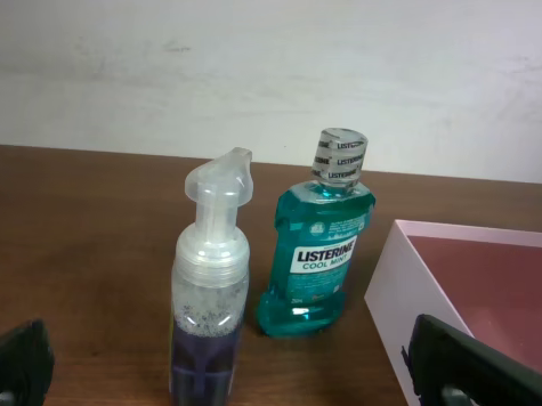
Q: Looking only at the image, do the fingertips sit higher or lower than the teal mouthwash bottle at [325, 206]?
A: Lower.
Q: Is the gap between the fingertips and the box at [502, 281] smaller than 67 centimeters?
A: Yep.
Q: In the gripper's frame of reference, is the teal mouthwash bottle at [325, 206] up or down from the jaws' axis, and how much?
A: Down 3.7 centimeters.
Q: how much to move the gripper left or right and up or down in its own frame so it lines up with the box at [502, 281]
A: Right 25.7 centimeters / down 14.7 centimeters.
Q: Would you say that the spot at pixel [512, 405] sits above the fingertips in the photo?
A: Nope.
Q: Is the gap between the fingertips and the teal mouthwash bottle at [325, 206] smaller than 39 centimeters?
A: Yep.
